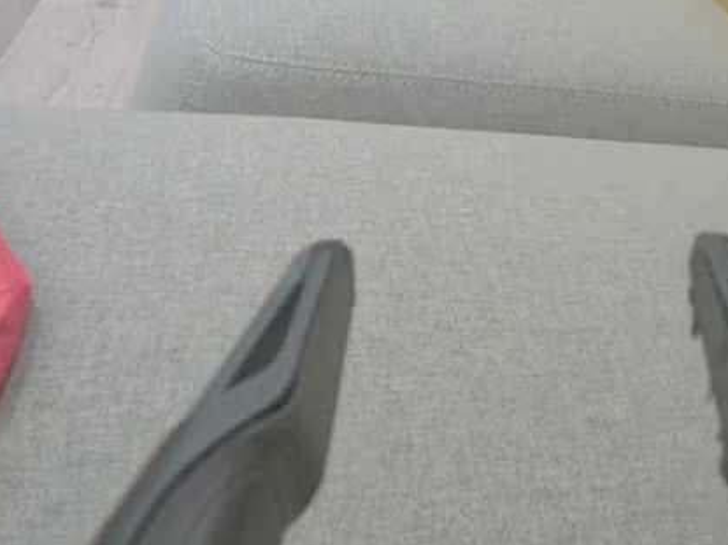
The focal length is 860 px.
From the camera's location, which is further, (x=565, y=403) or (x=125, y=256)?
(x=125, y=256)

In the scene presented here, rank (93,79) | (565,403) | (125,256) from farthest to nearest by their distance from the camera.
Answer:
1. (93,79)
2. (125,256)
3. (565,403)

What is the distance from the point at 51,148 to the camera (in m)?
0.402

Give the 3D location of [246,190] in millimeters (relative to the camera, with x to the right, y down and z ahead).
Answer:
(-49, -36, 379)

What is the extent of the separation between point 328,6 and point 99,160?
30.9 centimetres

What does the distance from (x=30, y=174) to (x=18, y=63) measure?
1023 millimetres

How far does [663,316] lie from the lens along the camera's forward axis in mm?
322

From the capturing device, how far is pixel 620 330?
0.312m

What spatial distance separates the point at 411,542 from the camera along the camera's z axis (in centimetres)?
23.8

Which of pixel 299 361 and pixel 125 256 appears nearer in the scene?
pixel 299 361

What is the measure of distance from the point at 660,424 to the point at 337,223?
15.2 centimetres

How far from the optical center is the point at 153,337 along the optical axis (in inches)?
11.59

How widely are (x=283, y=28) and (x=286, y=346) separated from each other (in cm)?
57.0

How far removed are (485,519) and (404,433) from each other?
0.037 metres

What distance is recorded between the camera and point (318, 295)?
0.315 feet

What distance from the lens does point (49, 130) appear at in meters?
0.421

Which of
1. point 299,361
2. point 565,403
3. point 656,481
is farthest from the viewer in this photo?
point 565,403

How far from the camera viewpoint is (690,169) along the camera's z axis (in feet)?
1.456

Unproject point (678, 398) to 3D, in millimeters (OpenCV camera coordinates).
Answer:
(107, 44, 285)

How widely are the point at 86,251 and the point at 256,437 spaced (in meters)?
0.267

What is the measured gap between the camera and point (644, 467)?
0.261 meters

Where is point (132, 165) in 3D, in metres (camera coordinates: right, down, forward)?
(-0.098, -0.047, 0.390)

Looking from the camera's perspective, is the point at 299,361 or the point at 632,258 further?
the point at 632,258
